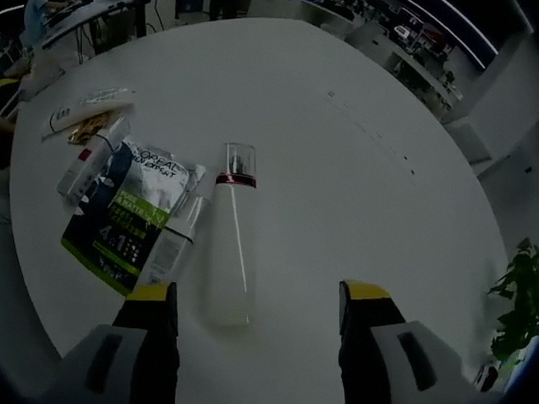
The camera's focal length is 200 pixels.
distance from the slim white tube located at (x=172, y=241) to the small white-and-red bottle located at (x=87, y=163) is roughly 13.6 cm
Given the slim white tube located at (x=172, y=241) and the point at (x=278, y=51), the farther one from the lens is the point at (x=278, y=51).
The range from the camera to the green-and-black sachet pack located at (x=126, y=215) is 16.4 cm.
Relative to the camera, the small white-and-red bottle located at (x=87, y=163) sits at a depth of 14.9 cm.
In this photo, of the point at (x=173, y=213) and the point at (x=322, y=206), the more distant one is the point at (x=322, y=206).
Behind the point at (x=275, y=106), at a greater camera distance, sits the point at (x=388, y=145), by 5.0 cm.
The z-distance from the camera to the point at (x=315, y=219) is 22.5 cm.
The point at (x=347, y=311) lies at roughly 8.3 cm from the camera.
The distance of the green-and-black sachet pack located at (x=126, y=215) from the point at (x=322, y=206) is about 21.5 cm.
